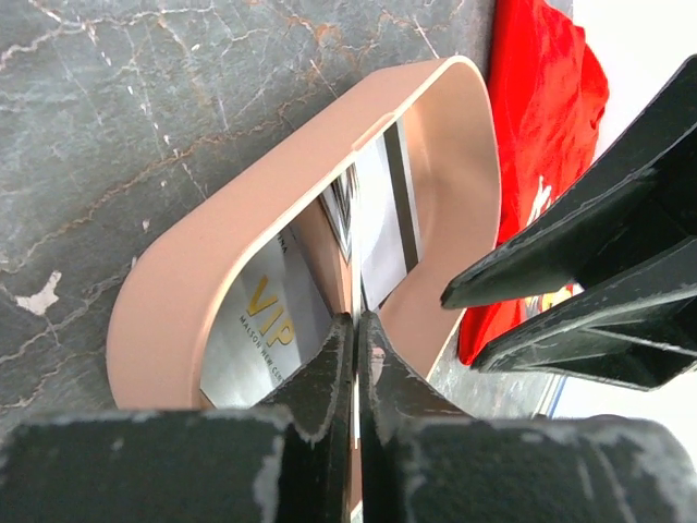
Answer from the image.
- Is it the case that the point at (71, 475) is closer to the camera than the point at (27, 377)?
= Yes
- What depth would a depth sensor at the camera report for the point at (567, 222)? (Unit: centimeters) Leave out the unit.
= 16.7
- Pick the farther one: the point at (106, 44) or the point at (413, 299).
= point at (413, 299)
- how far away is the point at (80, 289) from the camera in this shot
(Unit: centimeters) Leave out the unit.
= 11.8
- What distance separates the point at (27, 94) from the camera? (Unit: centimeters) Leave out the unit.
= 10.5
